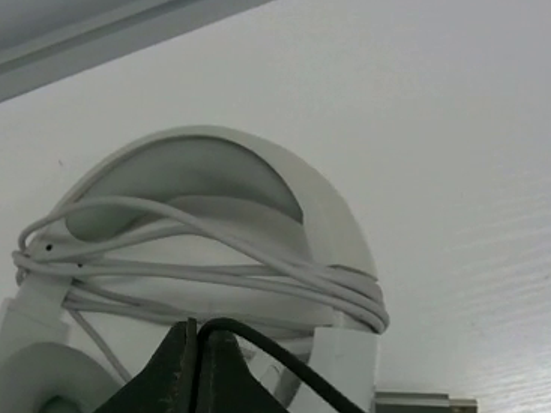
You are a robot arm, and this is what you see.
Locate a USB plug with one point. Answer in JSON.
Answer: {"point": [425, 410]}
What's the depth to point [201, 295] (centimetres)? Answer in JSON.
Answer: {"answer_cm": 31.2}
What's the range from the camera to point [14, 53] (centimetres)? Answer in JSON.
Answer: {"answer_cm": 42.0}
